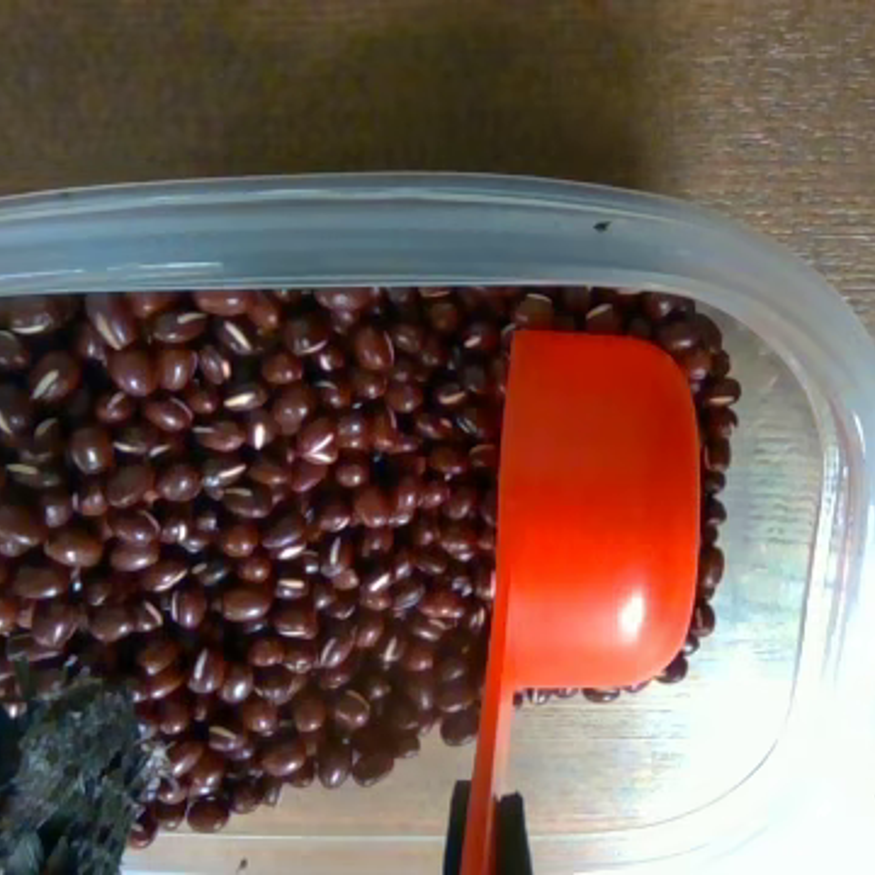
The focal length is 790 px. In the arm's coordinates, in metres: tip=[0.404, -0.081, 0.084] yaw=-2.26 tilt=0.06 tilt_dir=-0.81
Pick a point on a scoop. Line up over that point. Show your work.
Scoop: at (601, 453)
Going straight down, the gripper lands at: (526, 633)
Gap right in the image ≈ 0.010 m
Gap up in the image ≈ 0.024 m
Image right, in the arm's axes = (cos(yaw), sin(yaw)) = (cos(-2.26), sin(-2.26)) = (-0.636, -0.772)
Image up, in the arm's axes = (-sin(yaw), cos(yaw)) = (0.772, -0.636)
Move = gap right · image right + gap up · image up = 0.010 · (-0.636, -0.772) + 0.024 · (0.772, -0.636) = (0.012, -0.023) m
Goal = tip + move = (0.404, -0.081) + (0.012, -0.023) = (0.416, -0.104) m
Length of the move = √(0.012² + (-0.023)²) = 0.026 m
Lined up already (within 0.02 m)? 0.026 ≥ 0.02, so no
